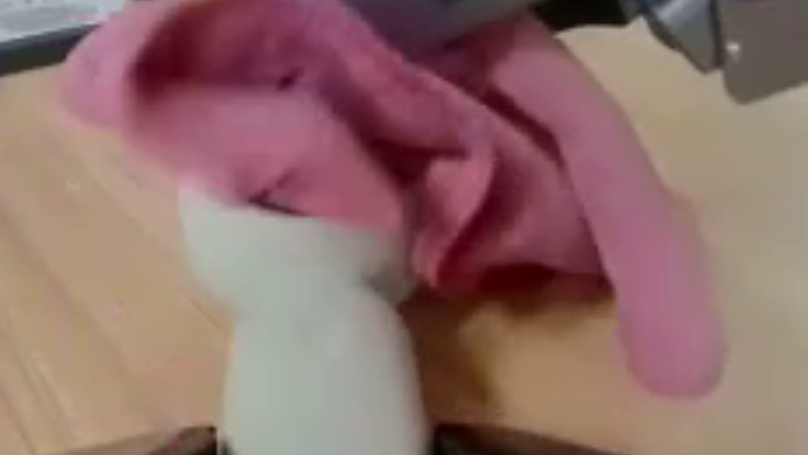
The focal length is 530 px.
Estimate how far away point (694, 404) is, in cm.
12.8
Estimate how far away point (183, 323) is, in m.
0.144
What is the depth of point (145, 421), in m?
0.118
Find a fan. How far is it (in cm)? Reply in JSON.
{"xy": [320, 446], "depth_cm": 9.1}
